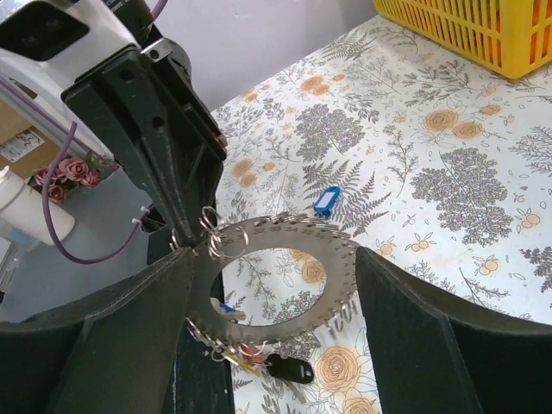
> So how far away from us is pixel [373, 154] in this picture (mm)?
447mm
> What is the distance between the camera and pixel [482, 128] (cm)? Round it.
39cm
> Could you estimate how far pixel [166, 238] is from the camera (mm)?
544mm
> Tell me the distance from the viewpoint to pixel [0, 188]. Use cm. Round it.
61cm
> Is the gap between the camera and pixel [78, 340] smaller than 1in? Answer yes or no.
no
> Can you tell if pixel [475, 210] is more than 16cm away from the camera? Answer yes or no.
yes
